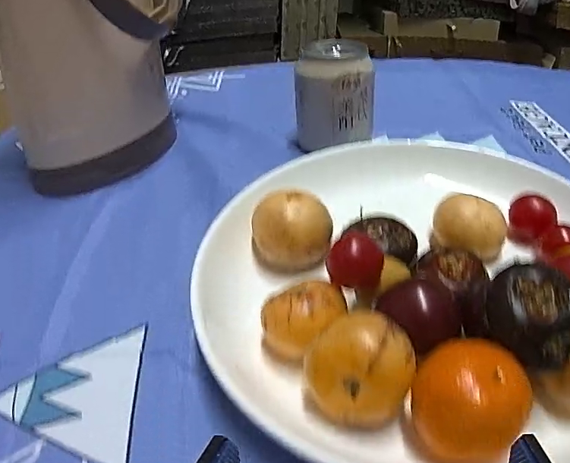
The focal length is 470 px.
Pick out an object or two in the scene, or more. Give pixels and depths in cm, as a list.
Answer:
- drink can [333, 93]: 35.3 cm
- tall beige thermos [77, 4]: 30.8 cm
- white plate [222, 289]: 23.3 cm

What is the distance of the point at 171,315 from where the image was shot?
0.259 metres

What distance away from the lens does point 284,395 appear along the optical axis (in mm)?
193

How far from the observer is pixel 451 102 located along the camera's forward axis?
0.481 m

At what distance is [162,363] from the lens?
0.760 ft

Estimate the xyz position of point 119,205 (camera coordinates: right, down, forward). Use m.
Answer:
(-0.136, -0.025, 0.369)

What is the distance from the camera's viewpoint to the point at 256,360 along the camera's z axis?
20.9 centimetres

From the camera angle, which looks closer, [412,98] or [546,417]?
[546,417]

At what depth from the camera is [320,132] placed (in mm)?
376

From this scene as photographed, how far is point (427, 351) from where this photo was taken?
0.181 m

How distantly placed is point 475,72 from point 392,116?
0.686 ft

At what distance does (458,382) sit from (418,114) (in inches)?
14.24

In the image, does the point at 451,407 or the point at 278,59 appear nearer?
the point at 451,407

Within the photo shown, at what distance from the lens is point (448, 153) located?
1.043 feet

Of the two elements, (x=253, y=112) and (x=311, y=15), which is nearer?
(x=253, y=112)

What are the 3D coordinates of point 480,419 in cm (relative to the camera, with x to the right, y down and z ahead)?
(6.7, 6.4, 14.2)

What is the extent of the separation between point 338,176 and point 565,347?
0.194 m

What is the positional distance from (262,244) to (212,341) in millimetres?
74
